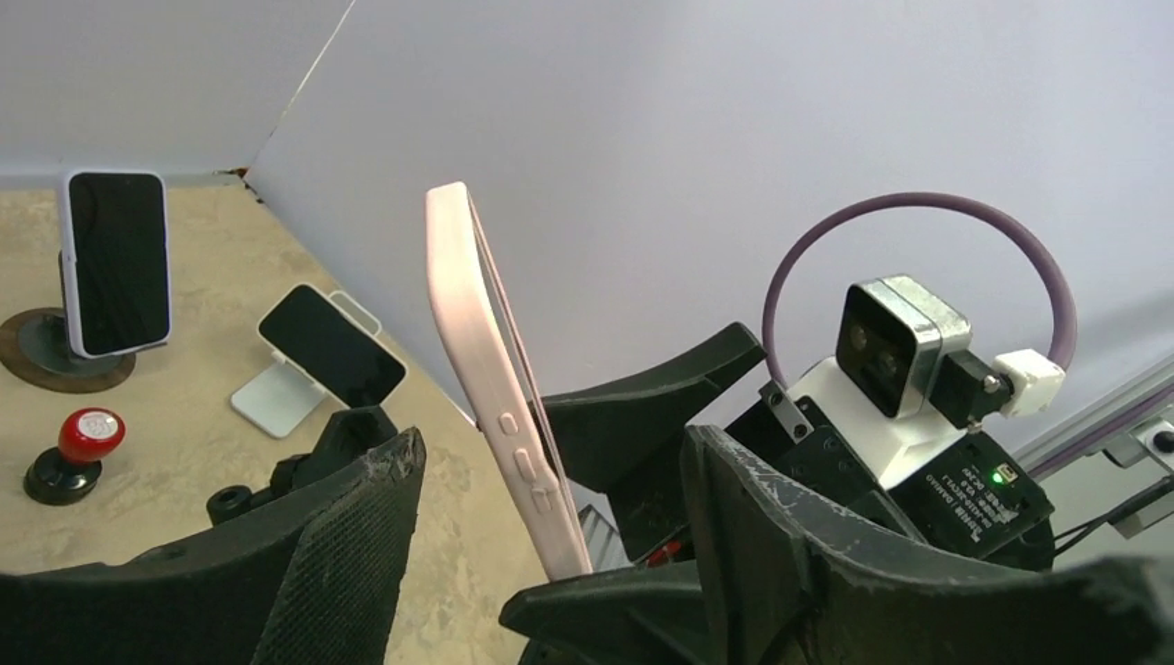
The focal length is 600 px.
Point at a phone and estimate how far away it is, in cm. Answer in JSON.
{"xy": [111, 204], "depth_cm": 45.6}
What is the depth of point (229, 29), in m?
0.674
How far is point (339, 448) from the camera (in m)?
0.286
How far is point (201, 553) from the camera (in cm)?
7.3
